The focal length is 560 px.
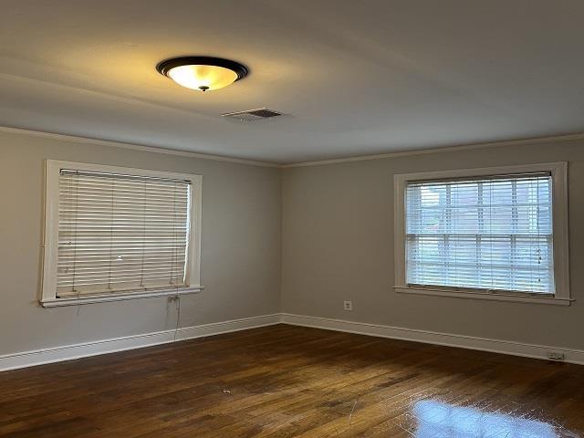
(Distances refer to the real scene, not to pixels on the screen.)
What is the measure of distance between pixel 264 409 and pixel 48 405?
152 centimetres

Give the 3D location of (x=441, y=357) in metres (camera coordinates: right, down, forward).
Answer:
(1.48, 1.37, 5.58)

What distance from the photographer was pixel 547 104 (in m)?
4.13

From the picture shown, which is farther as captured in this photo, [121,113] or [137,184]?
[137,184]

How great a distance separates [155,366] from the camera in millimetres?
5164

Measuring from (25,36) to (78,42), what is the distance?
0.25 meters

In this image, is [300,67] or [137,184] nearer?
[300,67]

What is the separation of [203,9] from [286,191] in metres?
5.20

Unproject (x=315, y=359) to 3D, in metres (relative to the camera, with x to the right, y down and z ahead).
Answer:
(0.23, 1.38, 5.50)

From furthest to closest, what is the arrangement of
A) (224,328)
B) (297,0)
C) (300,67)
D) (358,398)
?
(224,328), (358,398), (300,67), (297,0)

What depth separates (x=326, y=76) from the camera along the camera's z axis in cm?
348

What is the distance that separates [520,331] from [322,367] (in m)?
2.07

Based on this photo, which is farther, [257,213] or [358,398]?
[257,213]

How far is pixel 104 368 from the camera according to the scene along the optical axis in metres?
5.08

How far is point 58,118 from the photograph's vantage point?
4680 mm

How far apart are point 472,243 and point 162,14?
14.6ft

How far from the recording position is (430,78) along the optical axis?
350 cm

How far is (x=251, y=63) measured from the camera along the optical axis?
128 inches

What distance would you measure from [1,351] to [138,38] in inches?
138

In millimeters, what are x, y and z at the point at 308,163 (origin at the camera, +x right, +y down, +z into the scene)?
(221, -721, 7367)

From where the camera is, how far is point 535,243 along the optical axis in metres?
5.59

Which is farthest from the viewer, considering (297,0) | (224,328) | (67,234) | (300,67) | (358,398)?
(224,328)

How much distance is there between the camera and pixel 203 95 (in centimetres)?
396
